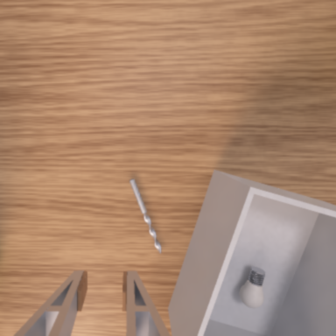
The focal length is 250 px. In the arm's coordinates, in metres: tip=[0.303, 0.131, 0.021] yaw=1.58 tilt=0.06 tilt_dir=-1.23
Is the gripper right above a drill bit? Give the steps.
Drill bit: pixel (144, 213)
Spot straight below the gripper: (124, 207)
Offset right in the picture ≈ 0.019 m
Offset up in the picture ≈ -0.003 m
Picture right, in the arm's axes = (cos(yaw), sin(yaw)) = (cos(1.58), sin(1.58)) = (-0.009, 1.000)
Picture up, in the arm's axes = (-sin(yaw), cos(yaw)) = (-1.000, -0.009)
Move = offset right · picture right + offset up · picture up = 0.019 · (-0.009, 1.000) + (-0.003) · (-1.000, -0.009) = (0.003, 0.019) m
New position = tip + move = (0.303, 0.131) + (0.003, 0.019) = (0.306, 0.150) m
Distance to move = √(0.003² + 0.019²) = 0.019 m
Lined up (within 0.02 m)? 0.019 < 0.02, so yes
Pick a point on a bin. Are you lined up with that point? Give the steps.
Bin: pixel (276, 246)
Spot straight below the gripper: (124, 207)
Offset right in the picture ≈ 0.138 m
Offset up in the picture ≈ -0.032 m
Picture right, in the arm's axes = (cos(yaw), sin(yaw)) = (cos(1.58), sin(1.58)) = (-0.009, 1.000)
Picture up, in the arm's axes = (-sin(yaw), cos(yaw)) = (-1.000, -0.009)
Move = offset right · picture right + offset up · picture up = 0.138 · (-0.009, 1.000) + (-0.032) · (-1.000, -0.009) = (0.031, 0.138) m
New position = tip + move = (0.303, 0.131) + (0.031, 0.138) = (0.334, 0.269) m
Distance to move = √(0.031² + 0.138²) = 0.141 m
Lined up (within 0.02 m)? 0.141 ≥ 0.02, so no
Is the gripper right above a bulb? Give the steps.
Bulb: pixel (253, 289)
Spot straight below the gripper: (124, 207)
Offset right in the picture ≈ 0.113 m
Offset up in the picture ≈ -0.064 m
Picture right, in the arm's axes = (cos(yaw), sin(yaw)) = (cos(1.58), sin(1.58)) = (-0.009, 1.000)
Picture up, in the arm's axes = (-sin(yaw), cos(yaw)) = (-1.000, -0.009)
Move = offset right · picture right + offset up · picture up = 0.113 · (-0.009, 1.000) + (-0.064) · (-1.000, -0.009) = (0.063, 0.114) m
New position = tip + move = (0.303, 0.131) + (0.063, 0.114) = (0.366, 0.245) m
Distance to move = √(0.063² + 0.114²) = 0.130 m
Lined up (within 0.02 m)? 0.130 ≥ 0.02, so no
